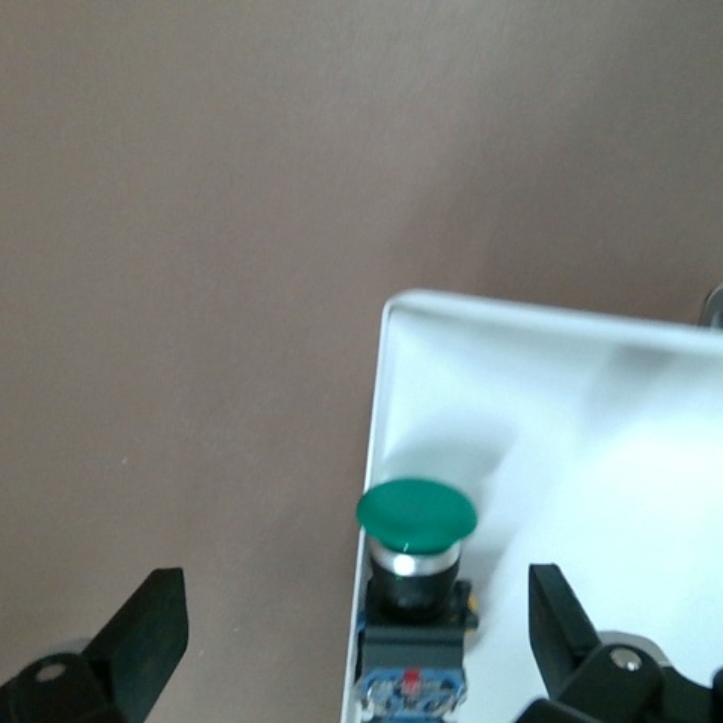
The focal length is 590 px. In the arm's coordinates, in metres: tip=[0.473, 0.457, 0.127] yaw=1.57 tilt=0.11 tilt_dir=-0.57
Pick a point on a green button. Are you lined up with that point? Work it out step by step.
Green button: at (419, 520)
Going straight down, the gripper lands at: (366, 527)
Gap right in the picture: about 0.018 m
Gap up in the picture: about 0.001 m
Picture right, in the arm's axes = (cos(yaw), sin(yaw)) = (cos(1.57), sin(1.57)) = (0.001, 1.000)
Picture up, in the arm's axes = (-sin(yaw), cos(yaw)) = (-1.000, 0.001)
Move = gap right * picture right + gap up * picture up = 0.018 * (0.001, 1.000) + 0.001 * (-1.000, 0.001) = (-0.001, 0.018) m
Goal = tip + move = (0.473, 0.457) + (-0.001, 0.018) = (0.472, 0.475) m
Length of the move = sqrt((-0.001)^2 + 0.018^2) = 0.018 m
Lined up (within 0.02 m)? 0.018 < 0.02, so yes
